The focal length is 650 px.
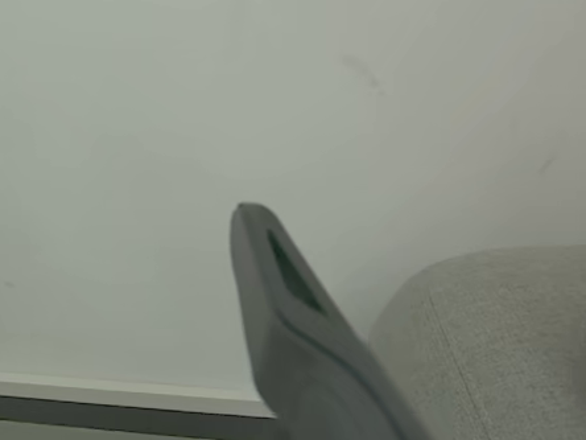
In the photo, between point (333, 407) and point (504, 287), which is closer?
point (333, 407)

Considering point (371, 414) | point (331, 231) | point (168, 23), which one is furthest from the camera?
point (331, 231)

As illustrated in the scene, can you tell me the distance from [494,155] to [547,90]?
6.6cm

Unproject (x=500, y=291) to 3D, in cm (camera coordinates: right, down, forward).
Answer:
(12.7, 4.4, 46.3)

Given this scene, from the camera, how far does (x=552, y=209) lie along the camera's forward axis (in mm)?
651

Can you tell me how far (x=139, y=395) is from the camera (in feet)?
2.384

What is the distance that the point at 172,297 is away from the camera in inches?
26.81

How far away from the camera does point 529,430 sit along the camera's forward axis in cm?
36.6

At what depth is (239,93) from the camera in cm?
58.2

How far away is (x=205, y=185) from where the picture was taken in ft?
2.040

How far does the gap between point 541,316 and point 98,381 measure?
485mm

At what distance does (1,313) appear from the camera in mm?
682

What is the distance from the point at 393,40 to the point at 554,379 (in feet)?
0.982

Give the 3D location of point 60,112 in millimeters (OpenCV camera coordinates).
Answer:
(-216, -101, 578)

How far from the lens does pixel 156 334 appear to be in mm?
702

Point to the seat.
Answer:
(498, 354)

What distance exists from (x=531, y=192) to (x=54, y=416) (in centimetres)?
55.7

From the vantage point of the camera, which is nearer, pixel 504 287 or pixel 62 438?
pixel 504 287
